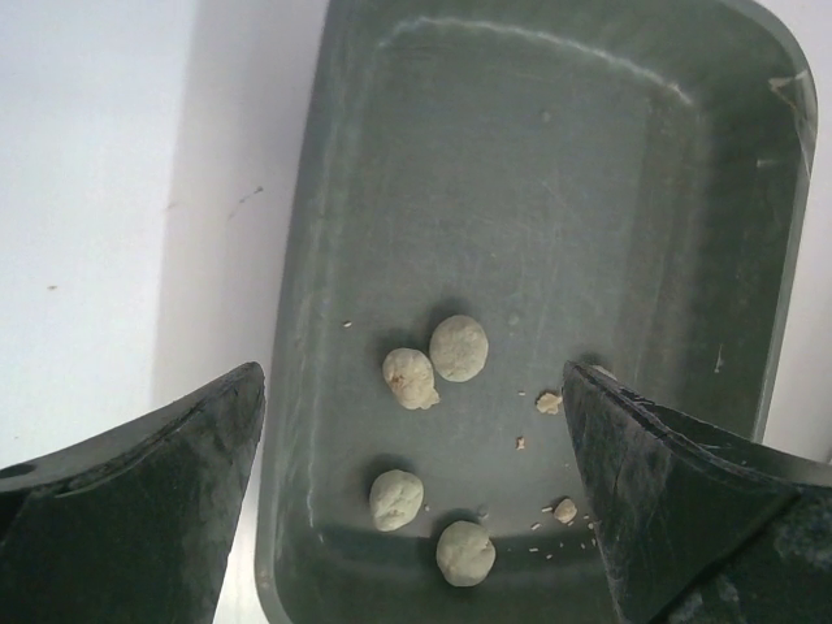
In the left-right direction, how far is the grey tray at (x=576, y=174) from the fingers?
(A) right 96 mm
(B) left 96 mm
(A) right 96 mm
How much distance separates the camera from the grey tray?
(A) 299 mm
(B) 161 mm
(A) 299 mm
